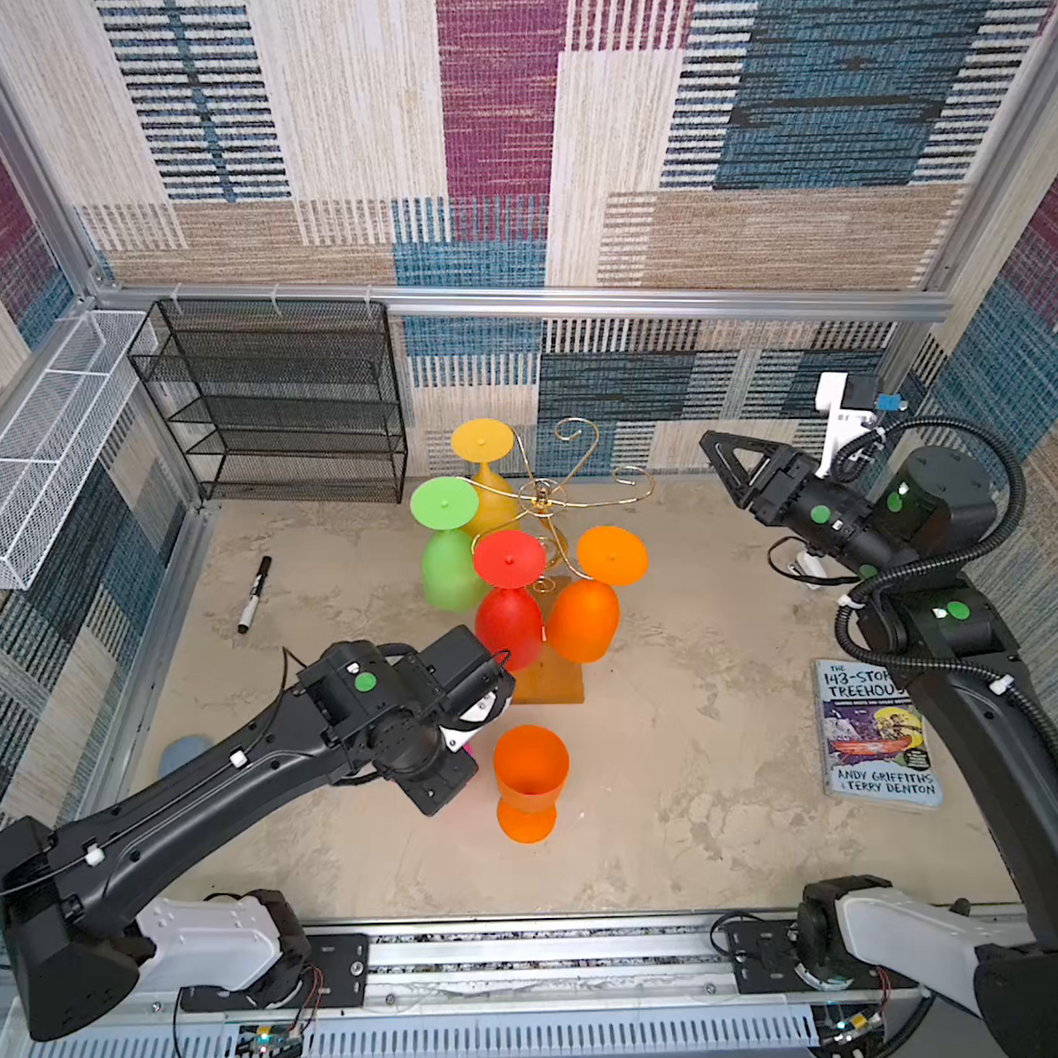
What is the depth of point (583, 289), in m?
0.991
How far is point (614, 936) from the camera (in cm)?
78.5
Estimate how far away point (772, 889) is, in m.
0.807
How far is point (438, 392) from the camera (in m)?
1.131
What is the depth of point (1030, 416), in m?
0.822
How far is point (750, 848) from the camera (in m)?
0.833
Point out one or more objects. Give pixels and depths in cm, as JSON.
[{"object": "green plastic wine glass", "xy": [444, 505], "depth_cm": 74.2}, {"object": "dark orange plastic wine glass", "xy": [531, 765], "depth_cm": 79.6}, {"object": "yellow plastic wine glass", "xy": [485, 441], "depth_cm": 80.2}, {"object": "black mesh shelf rack", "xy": [232, 381], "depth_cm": 109.1}]
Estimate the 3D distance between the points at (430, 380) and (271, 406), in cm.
27.7
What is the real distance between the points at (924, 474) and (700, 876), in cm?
56.1
